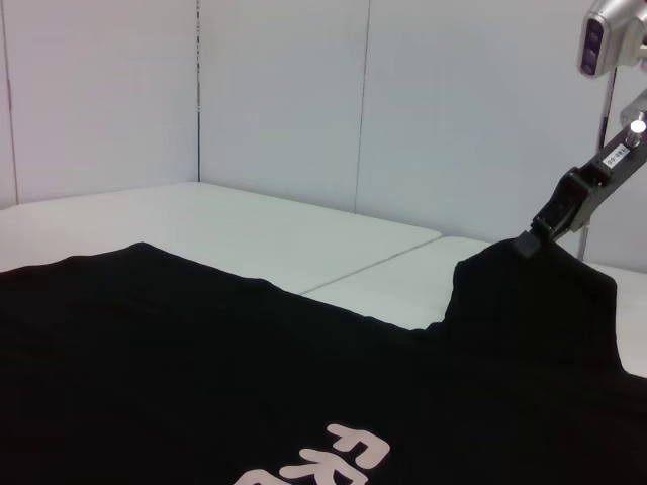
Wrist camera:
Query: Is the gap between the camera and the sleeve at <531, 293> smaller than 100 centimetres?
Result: yes
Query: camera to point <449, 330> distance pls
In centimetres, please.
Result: approx. 55.8 centimetres
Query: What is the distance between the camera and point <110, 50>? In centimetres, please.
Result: approx. 103.0 centimetres
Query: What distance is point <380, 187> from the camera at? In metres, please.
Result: approx. 1.010 metres
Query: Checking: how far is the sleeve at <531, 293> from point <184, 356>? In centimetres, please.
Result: approx. 29.6 centimetres
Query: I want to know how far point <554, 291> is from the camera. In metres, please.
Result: approx. 0.527 metres
